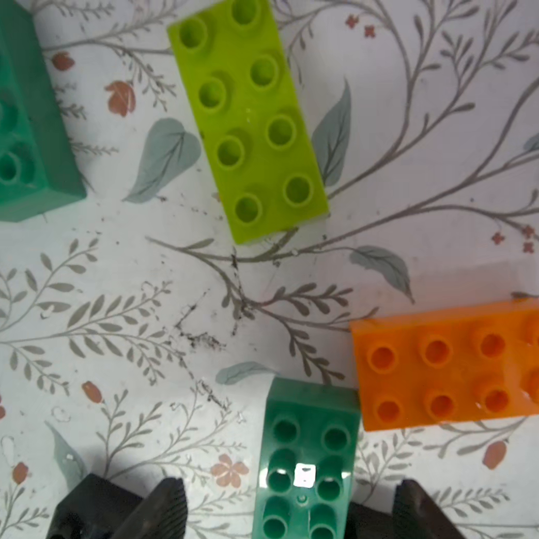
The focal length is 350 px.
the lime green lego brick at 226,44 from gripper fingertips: 12.4 cm.
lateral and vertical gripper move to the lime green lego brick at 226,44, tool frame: Left 2.0 cm, up 10.6 cm.
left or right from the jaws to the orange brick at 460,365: Right.
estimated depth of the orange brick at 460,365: 10.8 cm.
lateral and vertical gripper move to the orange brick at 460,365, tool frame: Right 5.2 cm, up 2.4 cm.
